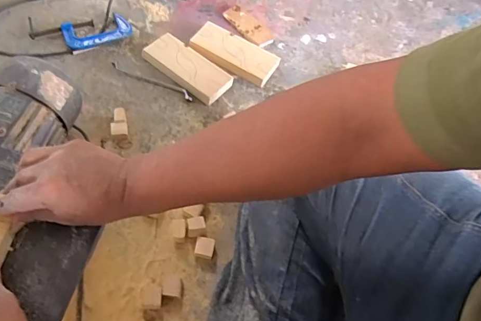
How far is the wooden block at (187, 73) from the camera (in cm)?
80.6
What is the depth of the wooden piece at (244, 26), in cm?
90.6
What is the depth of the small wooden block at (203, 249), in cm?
61.2
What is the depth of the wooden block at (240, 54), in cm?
83.8
